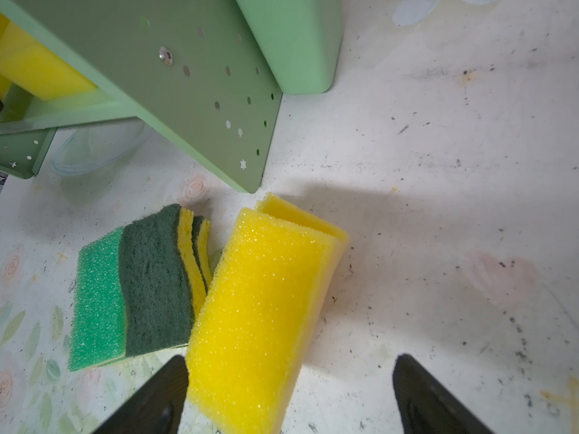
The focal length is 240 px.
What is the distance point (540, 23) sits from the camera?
0.193 metres

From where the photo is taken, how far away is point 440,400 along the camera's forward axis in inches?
2.64

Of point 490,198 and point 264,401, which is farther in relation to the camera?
point 490,198

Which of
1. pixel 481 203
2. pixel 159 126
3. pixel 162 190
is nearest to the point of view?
pixel 159 126

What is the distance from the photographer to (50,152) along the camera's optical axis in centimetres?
47.0

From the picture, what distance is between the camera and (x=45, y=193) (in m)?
0.432

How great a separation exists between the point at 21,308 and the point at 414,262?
535 millimetres

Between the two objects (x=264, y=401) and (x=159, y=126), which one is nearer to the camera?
(x=264, y=401)

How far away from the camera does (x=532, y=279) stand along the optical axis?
149mm

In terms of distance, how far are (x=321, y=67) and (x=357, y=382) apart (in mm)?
240

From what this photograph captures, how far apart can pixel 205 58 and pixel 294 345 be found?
7.29 inches

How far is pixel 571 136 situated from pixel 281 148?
217mm

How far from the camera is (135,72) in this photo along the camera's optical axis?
0.134 metres

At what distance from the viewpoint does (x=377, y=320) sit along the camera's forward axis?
0.174 metres

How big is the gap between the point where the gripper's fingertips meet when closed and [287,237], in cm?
7.0

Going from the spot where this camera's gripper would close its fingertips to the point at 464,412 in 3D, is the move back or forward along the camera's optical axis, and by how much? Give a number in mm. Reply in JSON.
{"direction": "back", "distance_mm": 29}

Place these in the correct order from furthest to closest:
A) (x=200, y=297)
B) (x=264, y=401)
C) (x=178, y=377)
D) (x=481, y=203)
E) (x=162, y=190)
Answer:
(x=162, y=190) → (x=200, y=297) → (x=481, y=203) → (x=264, y=401) → (x=178, y=377)

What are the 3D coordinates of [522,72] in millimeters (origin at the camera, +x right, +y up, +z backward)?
(175, 102, -187)

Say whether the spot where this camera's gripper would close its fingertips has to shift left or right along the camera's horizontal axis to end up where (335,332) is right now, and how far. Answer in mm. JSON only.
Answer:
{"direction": "right", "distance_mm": 36}

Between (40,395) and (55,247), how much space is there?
18.7cm

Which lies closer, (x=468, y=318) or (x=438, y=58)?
(x=468, y=318)

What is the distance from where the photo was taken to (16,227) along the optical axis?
440mm

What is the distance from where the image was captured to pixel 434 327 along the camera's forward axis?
0.524ft

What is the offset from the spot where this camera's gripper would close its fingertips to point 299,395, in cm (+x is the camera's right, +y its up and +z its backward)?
(0.8, -7.2, -8.7)

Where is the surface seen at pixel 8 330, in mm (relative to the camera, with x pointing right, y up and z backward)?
(-420, -158, -358)

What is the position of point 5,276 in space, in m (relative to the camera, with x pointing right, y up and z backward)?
(-0.477, -0.092, -0.406)

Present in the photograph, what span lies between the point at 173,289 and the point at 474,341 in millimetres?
215
